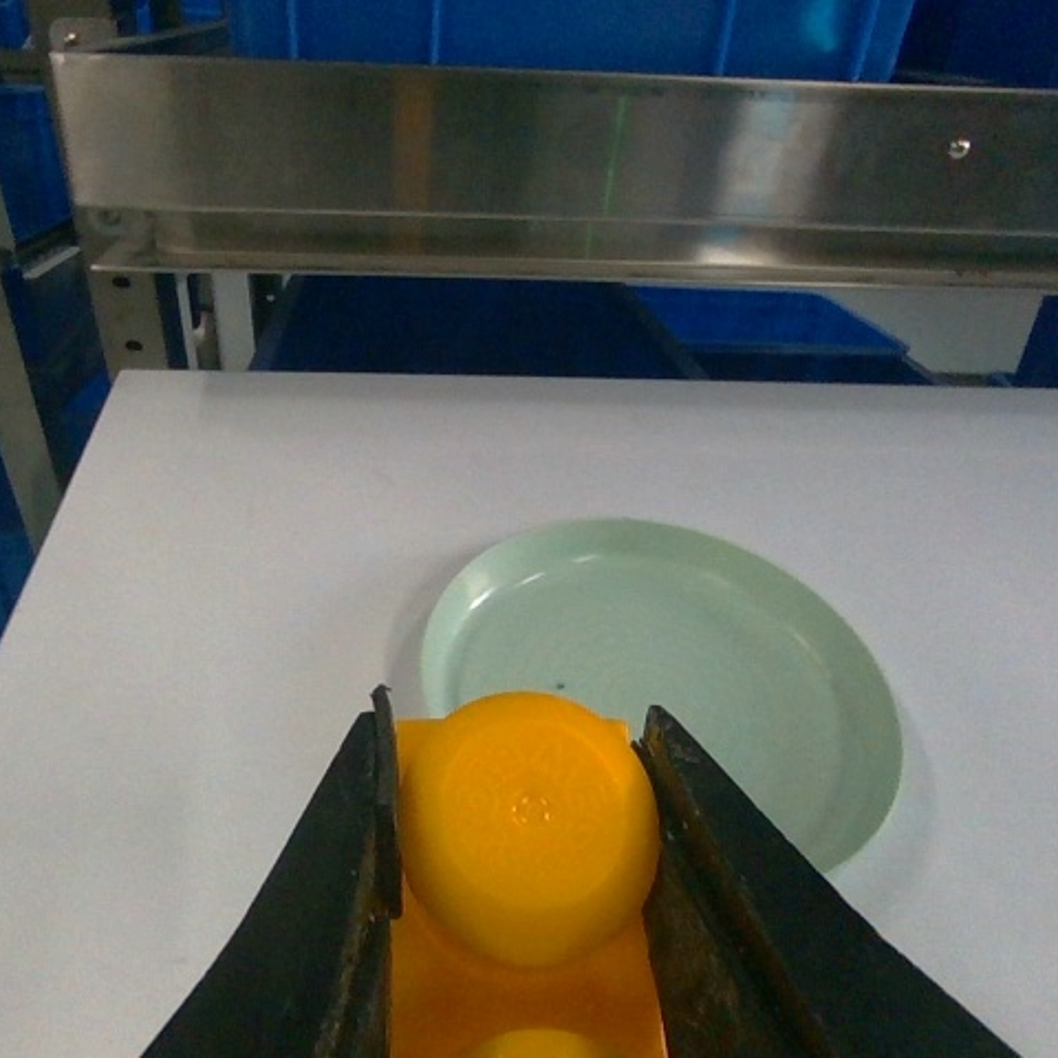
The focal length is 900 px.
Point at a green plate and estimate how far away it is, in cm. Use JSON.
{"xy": [618, 616], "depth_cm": 39.9}
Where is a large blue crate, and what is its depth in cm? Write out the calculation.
Pixel: (741, 38)
Edge pixels: (234, 40), (900, 40)
Apparent size = 900 - 234 = 666 px
Real size ≈ 32.2 cm
Depth = focal length * real size / apparent size = 900 * 32.2 / 666 = 43.5 cm
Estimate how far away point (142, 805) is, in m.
0.323
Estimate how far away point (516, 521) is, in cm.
45.6
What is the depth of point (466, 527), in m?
0.451
